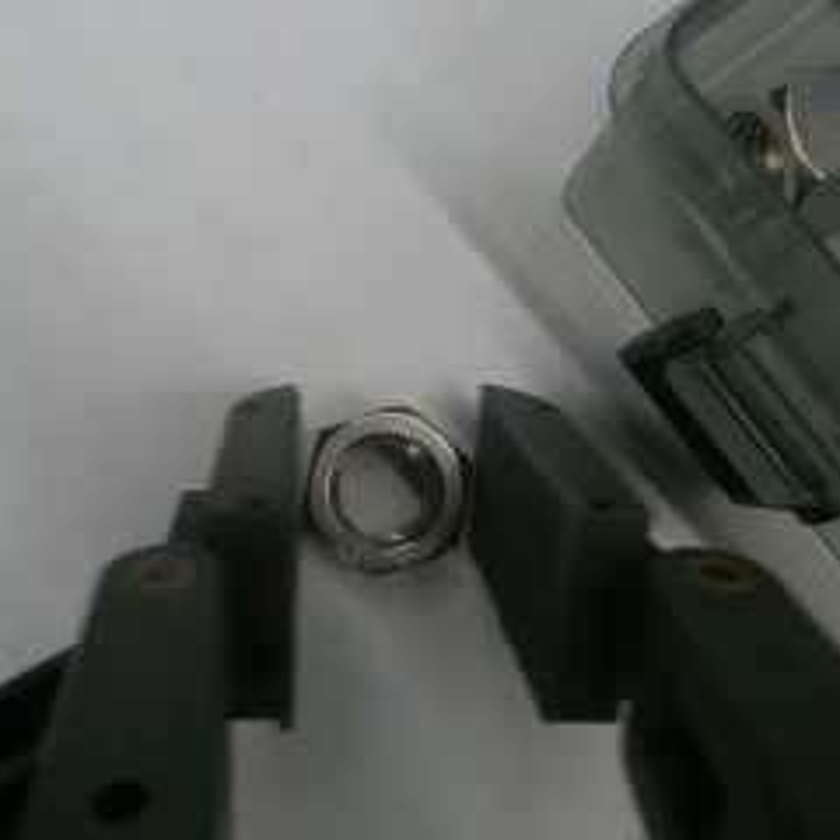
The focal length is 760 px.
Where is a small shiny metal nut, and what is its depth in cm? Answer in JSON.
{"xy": [390, 428], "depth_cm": 9.4}
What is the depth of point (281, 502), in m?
0.073
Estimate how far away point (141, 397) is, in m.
0.113
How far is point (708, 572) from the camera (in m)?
0.069
